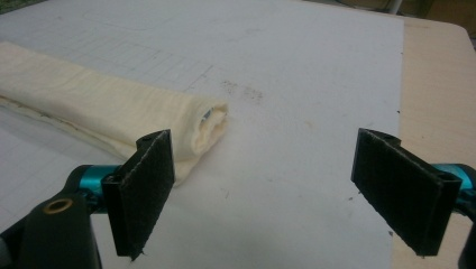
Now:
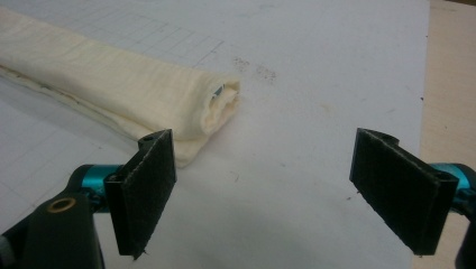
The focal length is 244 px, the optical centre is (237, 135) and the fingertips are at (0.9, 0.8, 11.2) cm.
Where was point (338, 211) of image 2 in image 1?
[323, 220]
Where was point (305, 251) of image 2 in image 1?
[293, 260]
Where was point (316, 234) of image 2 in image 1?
[302, 244]
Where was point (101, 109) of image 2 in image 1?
[99, 134]
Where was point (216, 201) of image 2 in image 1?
[207, 217]
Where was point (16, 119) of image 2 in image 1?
[17, 147]
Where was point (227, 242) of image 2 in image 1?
[218, 256]
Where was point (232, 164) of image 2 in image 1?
[223, 181]
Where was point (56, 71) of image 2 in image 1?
[56, 100]
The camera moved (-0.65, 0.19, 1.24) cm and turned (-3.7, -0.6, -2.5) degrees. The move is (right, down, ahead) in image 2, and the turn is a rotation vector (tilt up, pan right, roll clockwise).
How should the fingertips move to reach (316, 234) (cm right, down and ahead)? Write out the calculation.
Match in image 1: (302, 244)
Lens distortion: small
Without the rotation = (302, 244) rotated by (3.7, 0.6, 2.5) degrees = (299, 229)
Parallax in x = 299 − 316 = -17 px
Pixels from centre = 299 − 237 = 62 px
Depth = (focal length × move right − pixels from centre × move ahead) / parallax = (244 × (-0.65) − 62 × 1.24) / (-17) = (-158.6 − 76.88) / (-17) = -235.48 / (-17) = 13.9 cm
Right of the camera = (x − centre x) × depth / focal length = (316 − 237) × 13.9 / 244 = 4.5 cm
Down from the camera = (y − centre y) × depth / focal length = (234 − 135) × 13.9 / 244 = 5.6 cm
From the fingertips = (right, down, depth) − fingertips = (4.5, 5.6, 13.9) − (0.9, 0.8, 11.2) = (3.6, 4.8, 2.7) cm
Is that point where the fingertips would close? no
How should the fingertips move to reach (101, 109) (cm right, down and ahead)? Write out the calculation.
Match in image 1: (99, 134)
Lens distortion: small
Without the rotation = (99, 134) rotated by (3.7, 0.6, 2.5) degrees = (102, 112)
Parallax in y = 112 − 109 = 3 px, too small to triangulate
Estimated depth ≈ 18.0 cm
Right of the camera = (x − centre x) × depth / focal length = (101 − 237) × 18.0 / 244 = -10.0 cm
Down from the camera = (y − centre y) × depth / focal length = (109 − 135) × 18.0 / 244 = -1.9 cm
From the fingertips = (right, down, depth) − fingertips = (-10.0, -1.9, 18.0) − (0.9, 0.8, 11.2) = (-10.9, -2.7, 6.8) cm
Is that point where the fingertips would close? no
